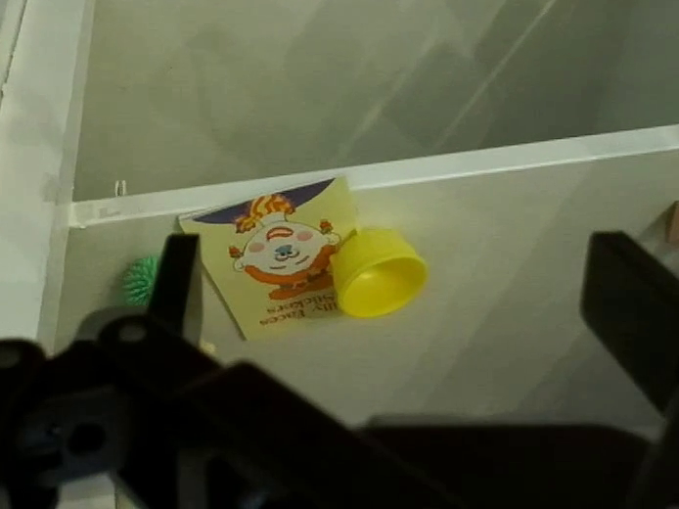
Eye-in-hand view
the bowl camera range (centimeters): 42.4
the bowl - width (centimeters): 5.9
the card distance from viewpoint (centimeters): 45.7
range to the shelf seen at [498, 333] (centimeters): 56.6
